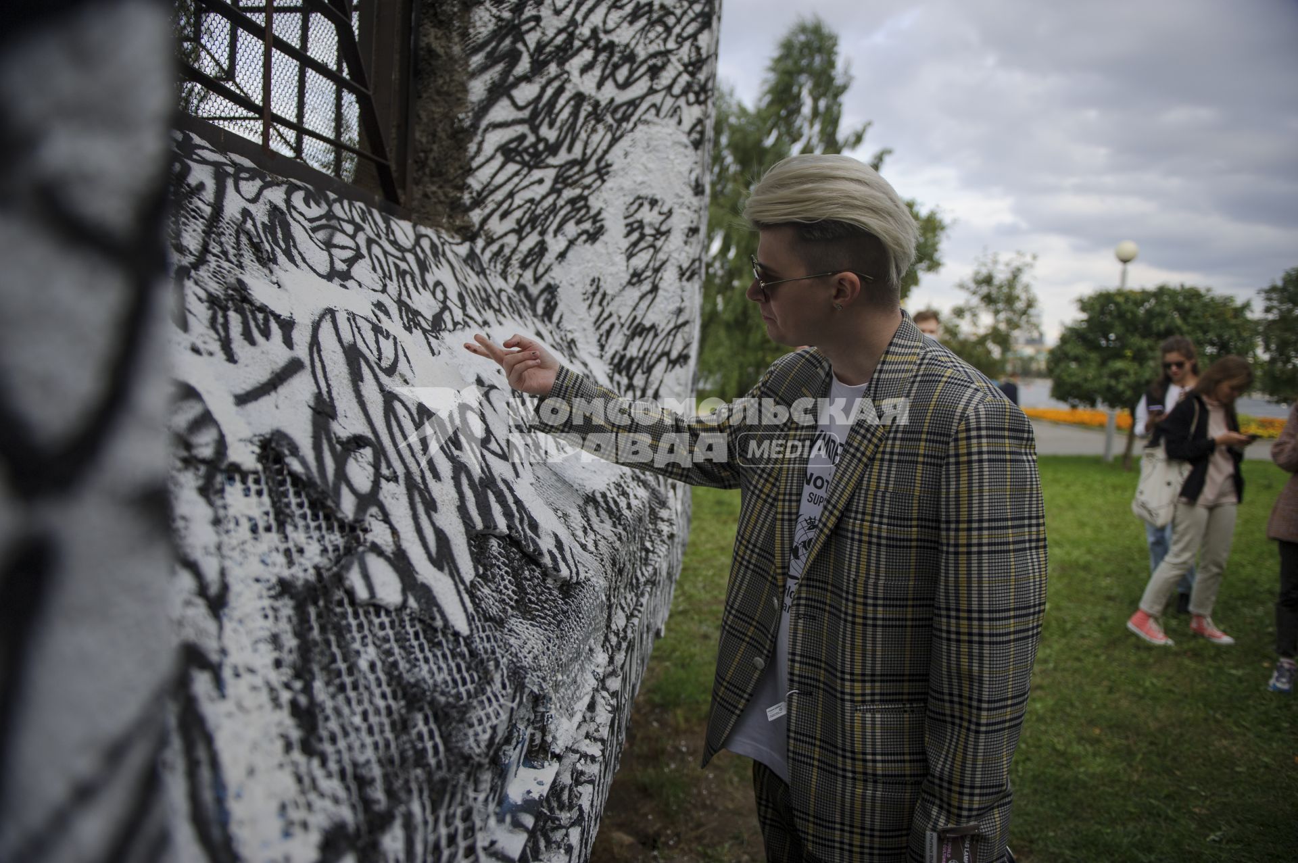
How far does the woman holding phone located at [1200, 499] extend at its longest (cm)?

Roughly 165 cm

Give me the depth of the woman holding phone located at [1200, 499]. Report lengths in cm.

Roughly 494 cm

